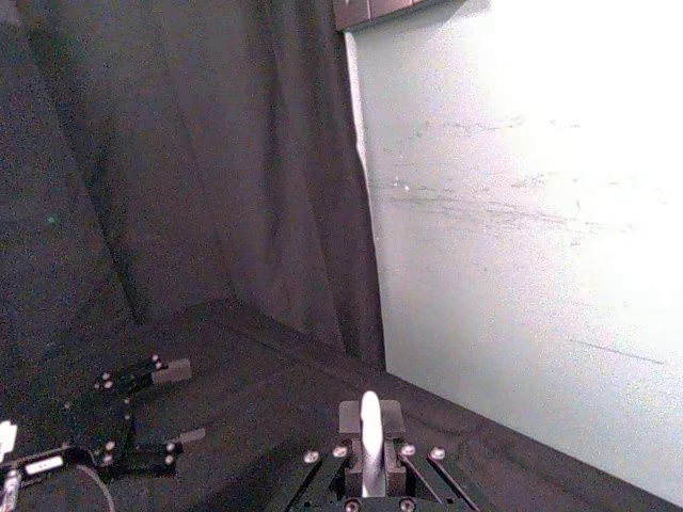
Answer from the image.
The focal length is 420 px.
For this image, is the camera closer to the surface at (354, 41) or not, when compared with the surface at (568, 171)? Yes or no? Answer: no
Can you tell how far the surface at (137, 313) is from the camera (centimeters)? Number only. Answer: 79.0
What's the range from the camera to the surface at (265, 248) (centimeters)? Number only. Answer: 87.2
depth from camera for the surface at (655, 54)
(Unit: centimeters) Number only. Answer: 49.2
At what distance from the camera does the surface at (102, 436) appear (centimeters)? Number only. Answer: 32.0
What's the depth to the surface at (508, 126) (centimeters)? Number only. Answer: 64.0
